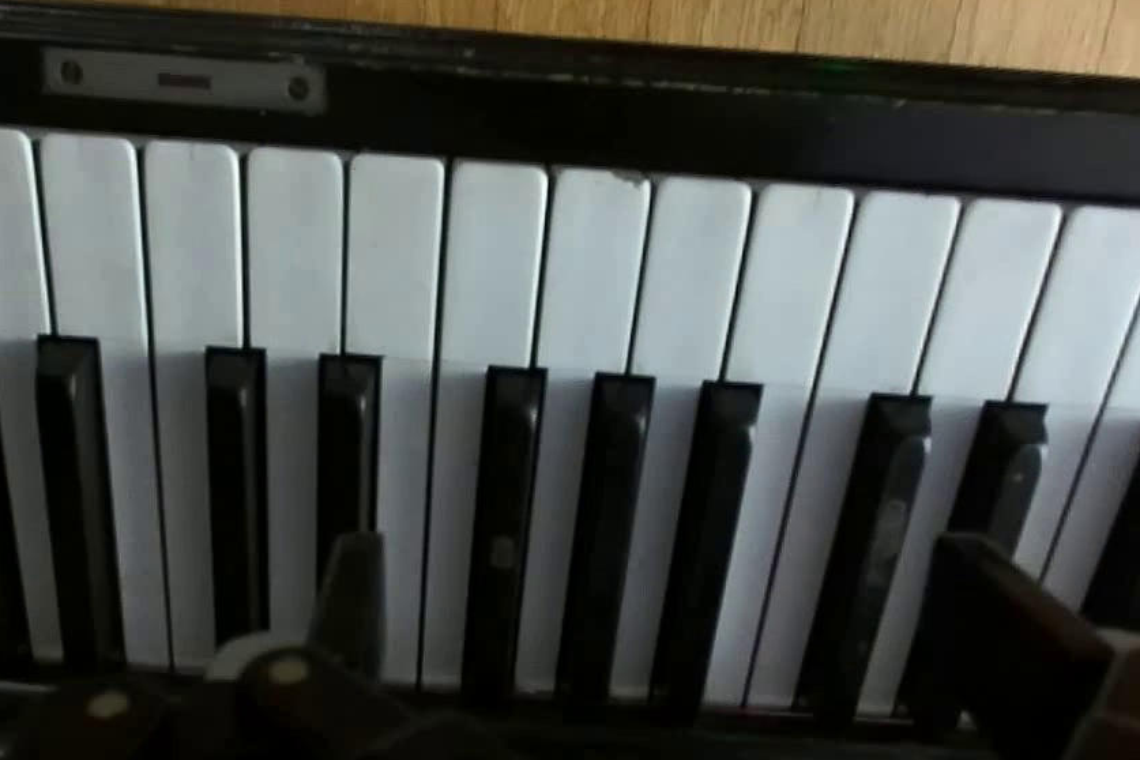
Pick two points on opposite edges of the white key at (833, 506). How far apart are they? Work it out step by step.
True size ~ 13.9 cm
Edge pixels: (784, 707), (912, 193)
Apparent size = sqrt((912 - 784)**2 + (707 - 193)**2) = 530 px
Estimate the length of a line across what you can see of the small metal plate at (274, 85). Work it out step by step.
True size ~ 6.7 cm
Edge pixels: (44, 69), (325, 89)
Apparent size = sqrt((325 - 44)**2 + (89 - 69)**2) = 282 px
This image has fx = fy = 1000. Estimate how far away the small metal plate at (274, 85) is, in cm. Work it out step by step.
Depth = focal length * true size / apparent size = 1000 * 6.7 / 282 = 23.8 cm
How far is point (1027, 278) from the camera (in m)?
0.231
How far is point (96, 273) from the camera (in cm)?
23.7
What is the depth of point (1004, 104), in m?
0.235
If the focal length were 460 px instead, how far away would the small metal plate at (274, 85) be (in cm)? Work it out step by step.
Depth = focal length * true size / apparent size = 460 * 6.7 / 282 = 10.9 cm
